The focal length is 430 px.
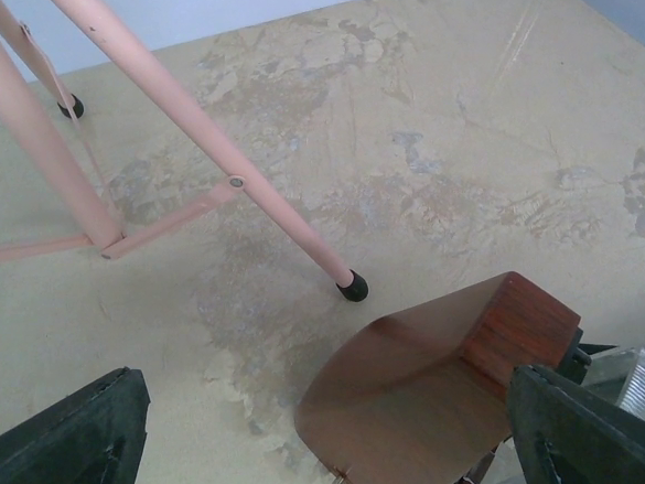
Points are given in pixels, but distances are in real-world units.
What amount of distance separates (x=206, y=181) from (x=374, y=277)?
17.0cm

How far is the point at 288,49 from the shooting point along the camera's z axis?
48.3cm

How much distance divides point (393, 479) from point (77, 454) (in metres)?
0.169

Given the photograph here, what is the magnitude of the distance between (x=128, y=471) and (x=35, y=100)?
181 millimetres

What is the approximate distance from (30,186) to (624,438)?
1.414 feet

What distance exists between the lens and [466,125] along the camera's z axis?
44.3 centimetres

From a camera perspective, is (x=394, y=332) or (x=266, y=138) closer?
(x=394, y=332)

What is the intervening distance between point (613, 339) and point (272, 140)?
33.5 cm

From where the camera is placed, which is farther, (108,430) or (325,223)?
(325,223)

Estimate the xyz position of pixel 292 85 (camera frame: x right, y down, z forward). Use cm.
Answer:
(-3.2, -16.6, 45.3)

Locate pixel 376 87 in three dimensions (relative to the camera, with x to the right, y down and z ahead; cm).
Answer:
(5.8, -16.6, 46.2)

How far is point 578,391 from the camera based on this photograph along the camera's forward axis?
0.247ft

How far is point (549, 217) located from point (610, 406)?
1.189 feet

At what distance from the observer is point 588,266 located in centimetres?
36.8

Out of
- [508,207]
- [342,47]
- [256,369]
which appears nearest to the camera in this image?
[256,369]

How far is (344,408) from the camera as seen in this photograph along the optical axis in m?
0.189

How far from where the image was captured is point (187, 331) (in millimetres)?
315

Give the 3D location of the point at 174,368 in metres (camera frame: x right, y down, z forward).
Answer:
(-0.103, 0.089, 0.301)

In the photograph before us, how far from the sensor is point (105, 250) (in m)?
0.292

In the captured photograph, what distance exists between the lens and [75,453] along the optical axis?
0.070 metres

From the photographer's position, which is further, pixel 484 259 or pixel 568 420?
pixel 484 259

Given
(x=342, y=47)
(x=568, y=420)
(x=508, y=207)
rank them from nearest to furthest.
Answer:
1. (x=568, y=420)
2. (x=508, y=207)
3. (x=342, y=47)

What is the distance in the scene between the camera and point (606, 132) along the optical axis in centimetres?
45.4
